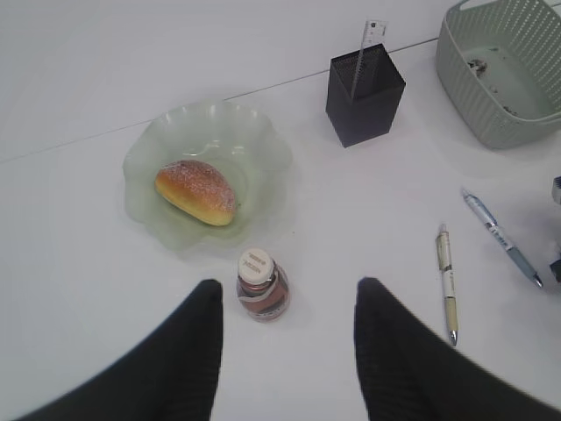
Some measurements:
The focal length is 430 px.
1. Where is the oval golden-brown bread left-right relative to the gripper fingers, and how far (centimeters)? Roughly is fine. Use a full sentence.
Centering the tool tip on the oval golden-brown bread calls for a sideways translation of 11 cm to the left.
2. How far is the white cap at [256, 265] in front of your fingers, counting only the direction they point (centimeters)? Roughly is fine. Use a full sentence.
The forward offset of the white cap at [256, 265] from the gripper's fingertips along the gripper's axis is 24 cm.
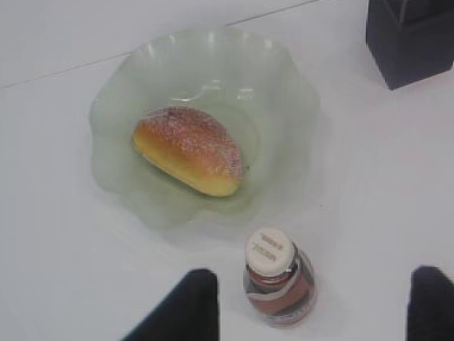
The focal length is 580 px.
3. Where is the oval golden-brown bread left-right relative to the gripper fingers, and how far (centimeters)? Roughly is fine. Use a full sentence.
Centering the tool tip on the oval golden-brown bread calls for a sideways translation of 12 cm to the left.
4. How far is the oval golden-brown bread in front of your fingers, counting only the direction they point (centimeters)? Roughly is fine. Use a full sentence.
The forward offset of the oval golden-brown bread from the gripper's fingertips along the gripper's axis is 40 cm.
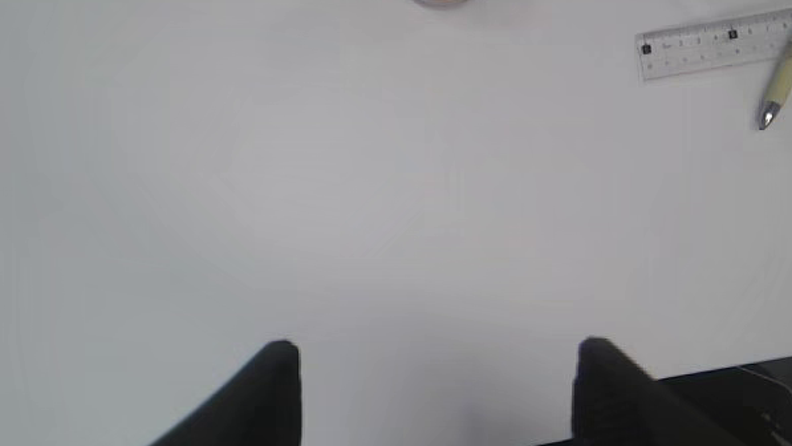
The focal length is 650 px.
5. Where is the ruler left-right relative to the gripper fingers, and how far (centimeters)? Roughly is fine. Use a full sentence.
Centering the tool tip on the ruler calls for a sideways translation of 19 cm to the right.
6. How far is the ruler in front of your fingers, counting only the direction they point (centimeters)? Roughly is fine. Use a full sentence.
The forward offset of the ruler from the gripper's fingertips along the gripper's axis is 30 cm.
